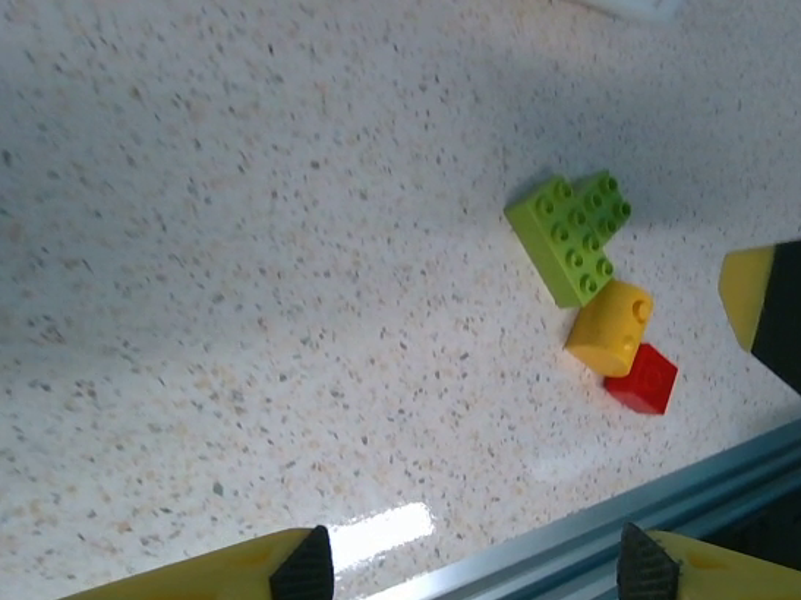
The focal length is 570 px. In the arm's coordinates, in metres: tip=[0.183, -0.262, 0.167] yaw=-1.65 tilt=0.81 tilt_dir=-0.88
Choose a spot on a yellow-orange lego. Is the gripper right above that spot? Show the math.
Yellow-orange lego: at (609, 325)
Where the gripper would land: (237, 457)
Error right in the picture ≈ 0.182 m
Error up in the picture ≈ 0.059 m
Picture right, in the arm's axes = (cos(yaw), sin(yaw)) = (cos(-1.65), sin(-1.65)) = (-0.079, -0.997)
Picture up, in the arm's axes = (-sin(yaw), cos(yaw)) = (0.997, -0.079)
Move = error right · picture right + error up · picture up = 0.182 · (-0.079, -0.997) + 0.059 · (0.997, -0.079) = (0.044, -0.186) m
New position = tip + move = (0.183, -0.262) + (0.044, -0.186) = (0.227, -0.448) m
Length of the move = √(0.044² + (-0.186)²) = 0.191 m
Lined up (within 0.02 m)? 0.191 ≥ 0.02, so no
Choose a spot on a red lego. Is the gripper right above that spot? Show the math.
Red lego: at (646, 388)
Where the gripper would land: (237, 457)
Error right in the picture ≈ 0.214 m
Error up in the picture ≈ 0.025 m
Picture right, in the arm's axes = (cos(yaw), sin(yaw)) = (cos(-1.65), sin(-1.65)) = (-0.079, -0.997)
Picture up, in the arm's axes = (-sin(yaw), cos(yaw)) = (0.997, -0.079)
Move = error right · picture right + error up · picture up = 0.214 · (-0.079, -0.997) + 0.025 · (0.997, -0.079) = (0.008, -0.215) m
New position = tip + move = (0.183, -0.262) + (0.008, -0.215) = (0.191, -0.477) m
Length of the move = √(0.008² + (-0.215)²) = 0.215 m
Lined up (within 0.02 m)? 0.215 ≥ 0.02, so no
